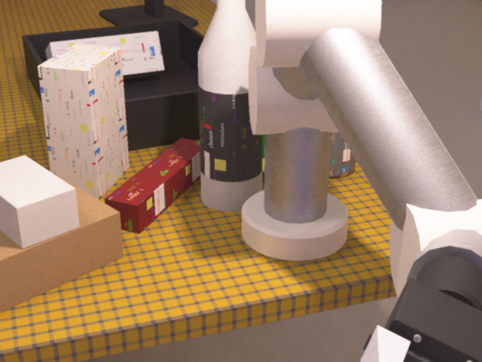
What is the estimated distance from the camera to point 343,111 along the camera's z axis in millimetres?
635

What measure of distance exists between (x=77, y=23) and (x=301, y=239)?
109.8cm

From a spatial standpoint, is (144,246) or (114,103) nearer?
(144,246)

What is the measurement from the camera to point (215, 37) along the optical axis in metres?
0.820

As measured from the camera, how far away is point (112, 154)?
94.8 centimetres

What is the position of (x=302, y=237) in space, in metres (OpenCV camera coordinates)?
(0.065, 0.060, 0.782)

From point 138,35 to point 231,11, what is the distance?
494 mm

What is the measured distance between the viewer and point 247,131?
857 millimetres

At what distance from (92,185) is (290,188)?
0.271 meters

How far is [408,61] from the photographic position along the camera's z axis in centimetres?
367.0

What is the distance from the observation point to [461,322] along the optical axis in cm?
48.2

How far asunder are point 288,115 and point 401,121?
147mm

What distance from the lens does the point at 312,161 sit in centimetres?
77.3

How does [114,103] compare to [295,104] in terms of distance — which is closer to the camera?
[295,104]

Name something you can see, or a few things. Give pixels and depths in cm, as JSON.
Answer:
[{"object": "monitor", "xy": [145, 14], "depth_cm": 172.7}]

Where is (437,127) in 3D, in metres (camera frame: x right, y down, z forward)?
(0.766, -0.207, 2.899)

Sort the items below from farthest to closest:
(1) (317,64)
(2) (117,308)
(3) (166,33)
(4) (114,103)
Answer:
(3) (166,33)
(4) (114,103)
(2) (117,308)
(1) (317,64)

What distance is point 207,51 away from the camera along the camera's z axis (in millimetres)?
826
